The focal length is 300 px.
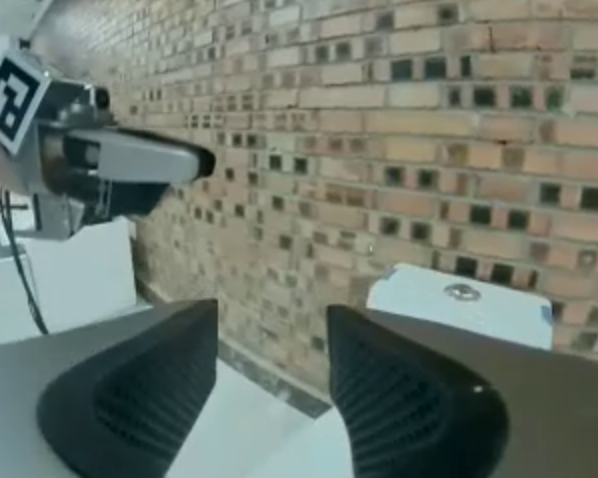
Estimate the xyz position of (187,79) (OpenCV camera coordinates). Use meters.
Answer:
(-0.431, -0.598, 0.989)

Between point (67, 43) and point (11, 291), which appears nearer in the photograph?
point (11, 291)

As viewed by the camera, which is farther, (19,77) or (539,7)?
(539,7)

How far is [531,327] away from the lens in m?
0.469

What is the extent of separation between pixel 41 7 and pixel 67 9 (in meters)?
1.806

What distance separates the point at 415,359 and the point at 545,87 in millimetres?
651

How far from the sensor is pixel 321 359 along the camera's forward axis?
984 millimetres

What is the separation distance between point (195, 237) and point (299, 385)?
678mm

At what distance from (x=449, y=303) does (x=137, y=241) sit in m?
1.533

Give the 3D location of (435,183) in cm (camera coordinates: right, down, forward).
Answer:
(30.1, -11.2, 63.3)

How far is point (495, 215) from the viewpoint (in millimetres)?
584

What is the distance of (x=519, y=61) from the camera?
453 mm

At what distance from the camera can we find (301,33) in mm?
683

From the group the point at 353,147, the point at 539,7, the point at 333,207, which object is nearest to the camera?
the point at 539,7

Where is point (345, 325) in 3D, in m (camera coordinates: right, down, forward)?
(0.016, 0.030, 0.106)

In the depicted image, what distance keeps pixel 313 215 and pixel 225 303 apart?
57.9 cm

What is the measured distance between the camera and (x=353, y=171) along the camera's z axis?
73.4 centimetres

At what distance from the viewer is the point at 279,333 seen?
1061mm

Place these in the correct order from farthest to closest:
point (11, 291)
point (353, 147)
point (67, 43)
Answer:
point (67, 43)
point (11, 291)
point (353, 147)

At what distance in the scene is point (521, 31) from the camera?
0.427 metres

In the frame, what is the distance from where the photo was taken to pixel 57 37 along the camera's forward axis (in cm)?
198.5

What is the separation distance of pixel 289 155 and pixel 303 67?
0.821 feet

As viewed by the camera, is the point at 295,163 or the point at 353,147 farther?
the point at 295,163
